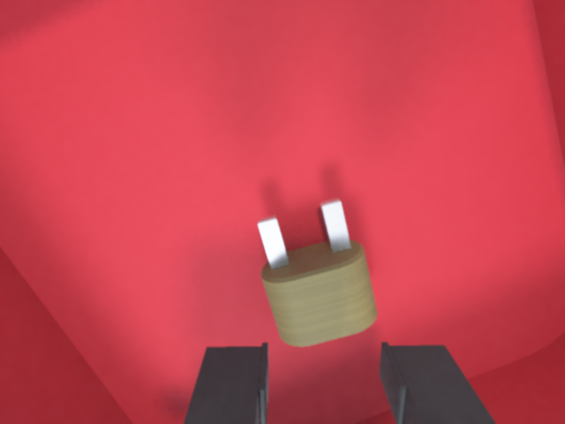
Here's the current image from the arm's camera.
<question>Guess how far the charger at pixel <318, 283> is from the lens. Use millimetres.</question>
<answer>approx. 121 millimetres</answer>
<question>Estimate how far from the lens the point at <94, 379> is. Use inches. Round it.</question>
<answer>approx. 6 inches</answer>
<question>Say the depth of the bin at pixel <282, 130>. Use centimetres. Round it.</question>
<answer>approx. 13 centimetres</answer>
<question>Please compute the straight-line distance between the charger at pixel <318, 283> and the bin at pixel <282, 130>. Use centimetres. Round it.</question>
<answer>approx. 5 centimetres</answer>
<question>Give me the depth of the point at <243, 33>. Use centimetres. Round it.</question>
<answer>approx. 12 centimetres</answer>
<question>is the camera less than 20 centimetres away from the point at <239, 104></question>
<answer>yes</answer>
